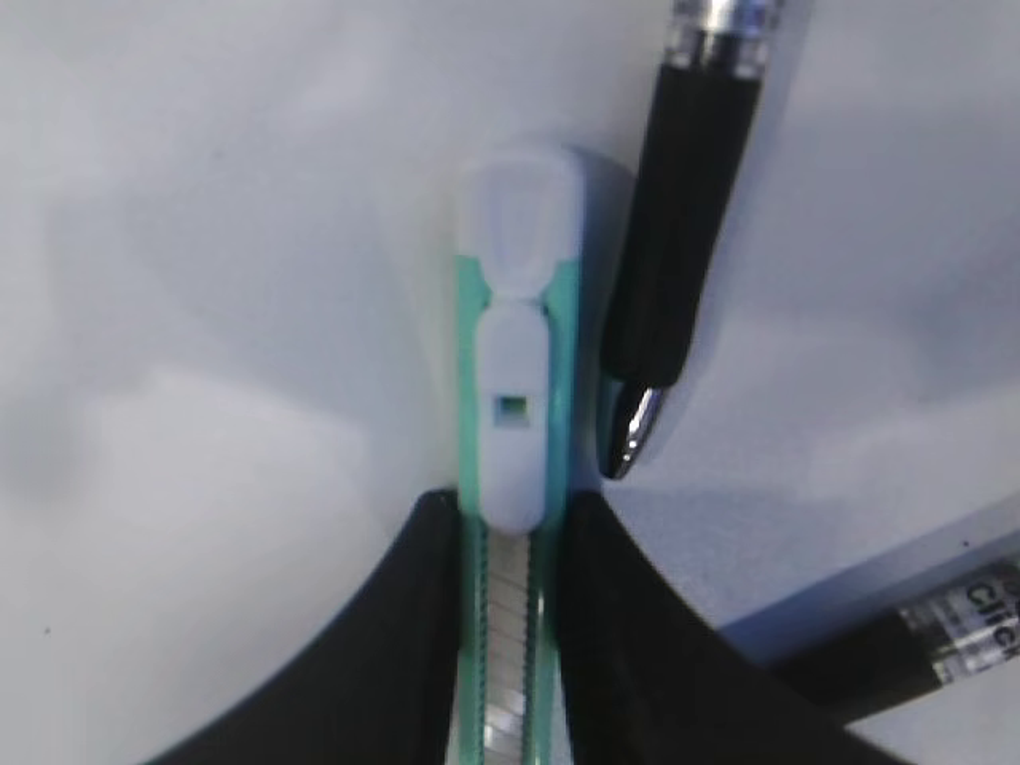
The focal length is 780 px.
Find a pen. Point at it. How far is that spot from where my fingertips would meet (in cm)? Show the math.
Where the fingertips would meet: at (505, 516), depth ≈ 12.1 cm
Pen: at (717, 51), depth ≈ 8.7 cm
Ahead = object depth − fingertip depth = 8.7 − 12.1 = -3.4 cm
Right of the fingertips ≈ 2.4 cm
Down from the fingertips ≈ -5.8 cm
Straight-line distance = √(ahead² + right² + down²) = √((-3.4)² + 2.4² + (-5.8)²) = 7.1 cm
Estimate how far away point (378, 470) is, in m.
0.12
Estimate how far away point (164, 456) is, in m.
0.12
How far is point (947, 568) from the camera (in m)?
0.12
